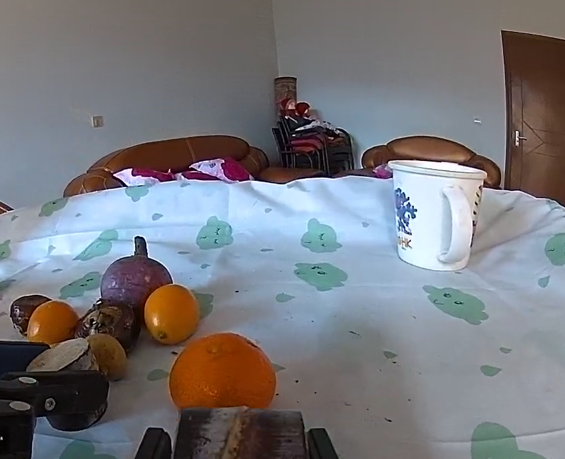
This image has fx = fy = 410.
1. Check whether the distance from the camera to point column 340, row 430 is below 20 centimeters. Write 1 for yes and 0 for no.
1
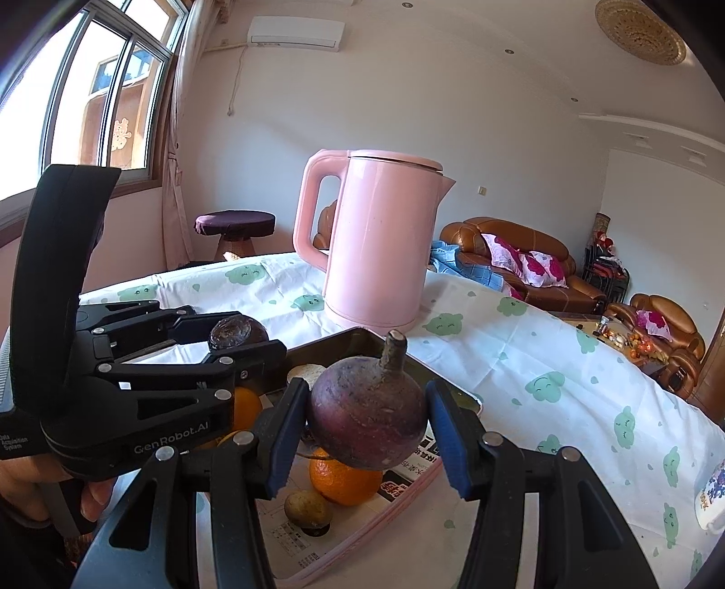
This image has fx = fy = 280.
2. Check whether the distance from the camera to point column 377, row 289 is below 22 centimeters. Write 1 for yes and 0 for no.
0
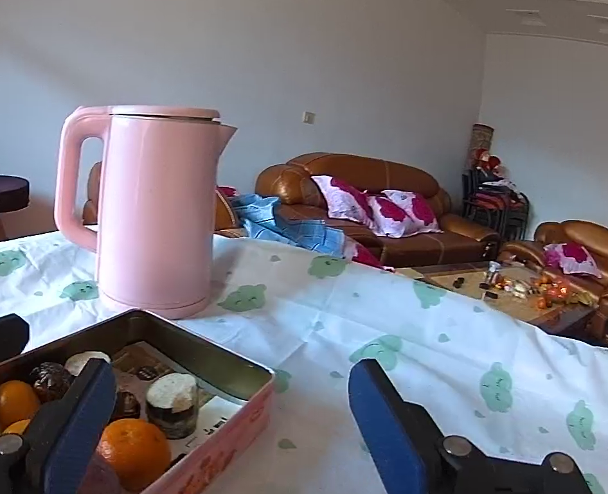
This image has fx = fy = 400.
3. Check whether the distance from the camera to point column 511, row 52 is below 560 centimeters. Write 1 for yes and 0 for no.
1
